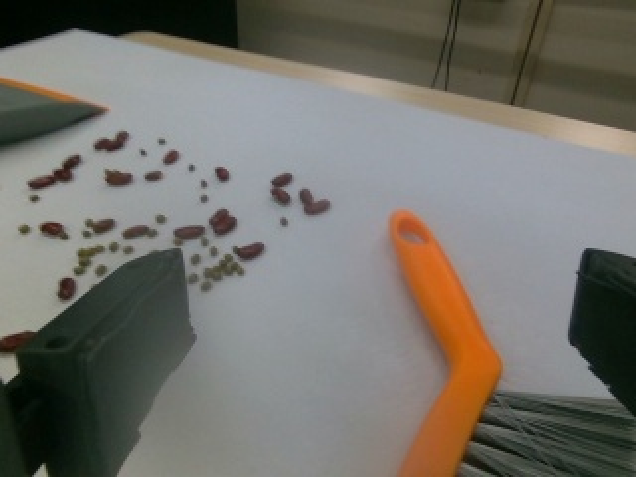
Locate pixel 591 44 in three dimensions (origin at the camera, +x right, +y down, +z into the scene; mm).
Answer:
(763, -542, 1156)

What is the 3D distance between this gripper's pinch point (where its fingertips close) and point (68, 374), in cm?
7.2

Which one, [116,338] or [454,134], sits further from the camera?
[454,134]

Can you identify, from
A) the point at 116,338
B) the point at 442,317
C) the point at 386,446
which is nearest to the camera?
the point at 116,338

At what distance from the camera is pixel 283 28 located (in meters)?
1.611

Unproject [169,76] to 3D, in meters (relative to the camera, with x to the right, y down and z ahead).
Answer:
(-0.152, -0.167, 0.451)

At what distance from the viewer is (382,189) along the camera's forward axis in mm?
286

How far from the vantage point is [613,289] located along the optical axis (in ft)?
0.252

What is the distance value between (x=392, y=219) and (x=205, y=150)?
0.163m

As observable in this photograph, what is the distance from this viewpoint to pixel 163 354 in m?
0.082

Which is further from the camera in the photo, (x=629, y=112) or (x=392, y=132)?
(x=629, y=112)

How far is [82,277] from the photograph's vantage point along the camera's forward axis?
0.749 feet

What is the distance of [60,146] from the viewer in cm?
33.9

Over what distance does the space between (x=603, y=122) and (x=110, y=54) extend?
1.314 m

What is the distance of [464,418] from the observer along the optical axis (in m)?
0.151

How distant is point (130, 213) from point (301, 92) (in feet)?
0.709

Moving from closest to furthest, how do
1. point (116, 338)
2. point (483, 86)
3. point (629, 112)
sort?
point (116, 338) < point (629, 112) < point (483, 86)

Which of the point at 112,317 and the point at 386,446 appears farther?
the point at 386,446

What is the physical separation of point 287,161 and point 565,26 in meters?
1.238

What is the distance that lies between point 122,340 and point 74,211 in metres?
0.239

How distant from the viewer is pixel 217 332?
199mm

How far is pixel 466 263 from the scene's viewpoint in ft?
0.756

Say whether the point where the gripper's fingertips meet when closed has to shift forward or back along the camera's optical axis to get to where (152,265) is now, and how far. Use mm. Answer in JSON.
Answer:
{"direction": "back", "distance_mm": 25}

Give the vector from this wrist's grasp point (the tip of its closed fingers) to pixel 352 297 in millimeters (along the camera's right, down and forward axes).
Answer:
(3, 23, 102)

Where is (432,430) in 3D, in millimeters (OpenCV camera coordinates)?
(41, 69, 152)

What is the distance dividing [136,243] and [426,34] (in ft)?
4.429

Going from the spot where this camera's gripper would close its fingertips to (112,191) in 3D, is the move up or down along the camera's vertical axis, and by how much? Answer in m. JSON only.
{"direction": "up", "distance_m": 0.037}
